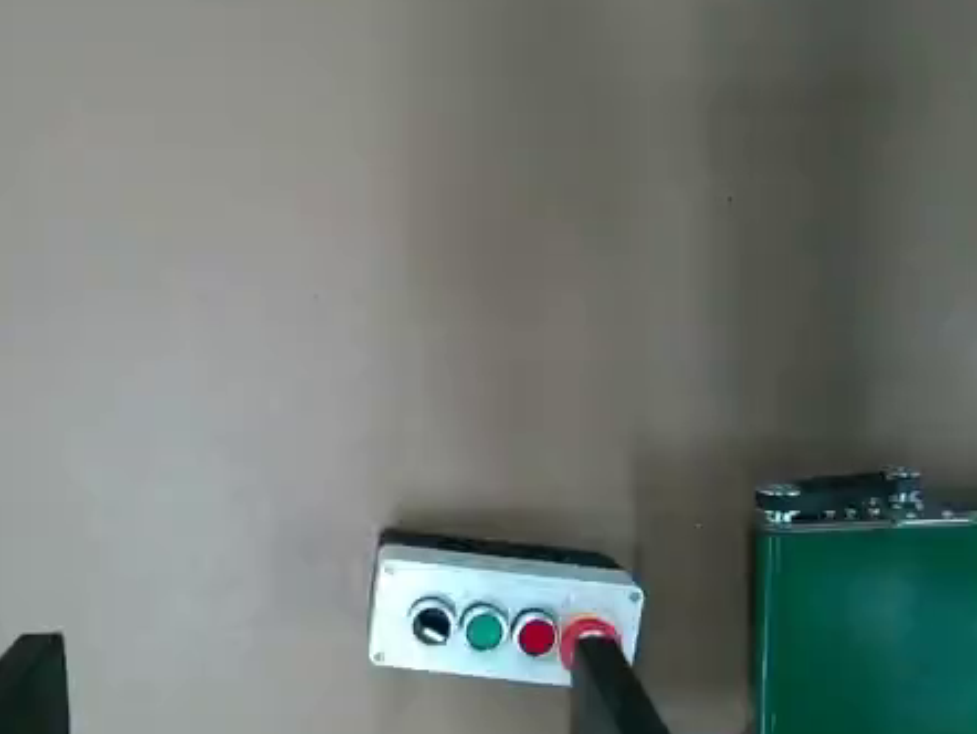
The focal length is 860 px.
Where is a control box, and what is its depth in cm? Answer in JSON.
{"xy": [507, 606], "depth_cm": 54.5}
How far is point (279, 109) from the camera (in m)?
0.575
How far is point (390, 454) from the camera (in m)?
0.601
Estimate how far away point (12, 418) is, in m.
0.593
